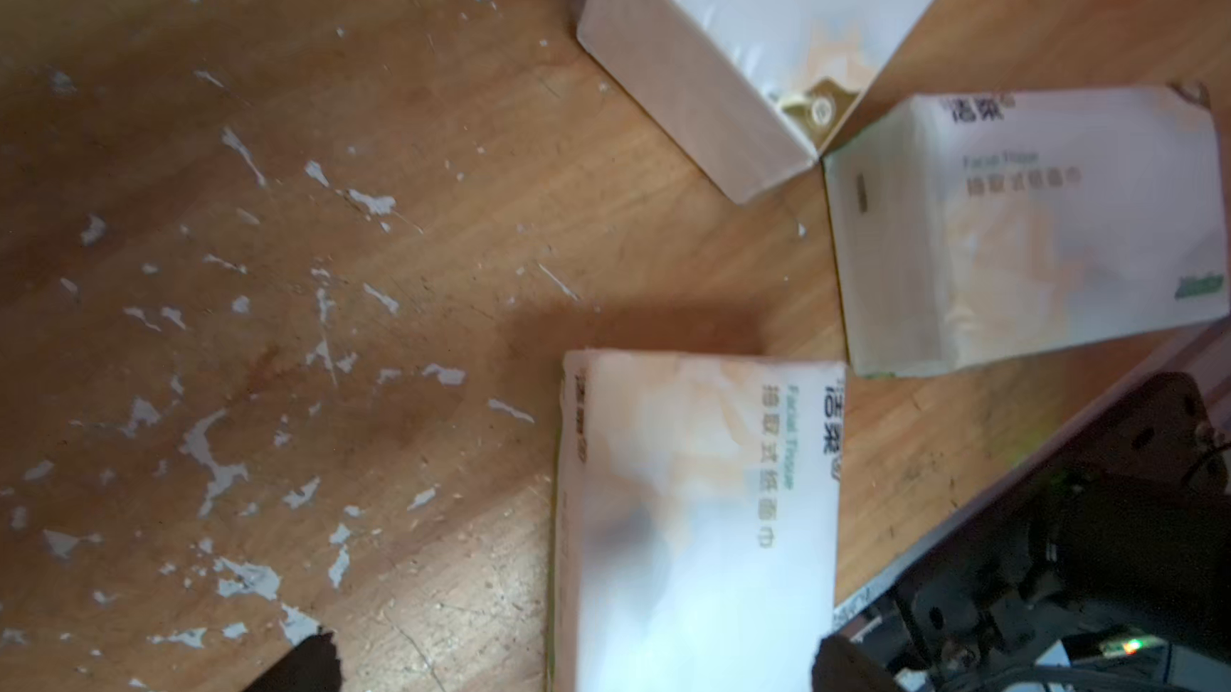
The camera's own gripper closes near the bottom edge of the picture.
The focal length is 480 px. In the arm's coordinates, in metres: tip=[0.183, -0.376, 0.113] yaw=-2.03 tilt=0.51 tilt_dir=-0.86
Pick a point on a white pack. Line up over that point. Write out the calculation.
White pack: at (1027, 214)
Spot straight below the gripper: (514, 522)
Gap right in the image ~ 0.178 m
Gap up in the image ~ 0.108 m
Image right, in the arm's axes = (cos(yaw), sin(yaw)) = (cos(-2.03), sin(-2.03)) = (-0.443, -0.896)
Image up, in the arm's axes = (-sin(yaw), cos(yaw)) = (0.896, -0.443)
Move = gap right * image right + gap up * image up = 0.178 * (-0.443, -0.896) + 0.108 * (0.896, -0.443) = (0.018, -0.207) m
New position = tip + move = (0.183, -0.376) + (0.018, -0.207) = (0.201, -0.583) m
Distance to move = sqrt(0.018**2 + (-0.207)**2) = 0.208 m
Lined up before moving (within 0.02 m)? 0.208 >= 0.02, so no
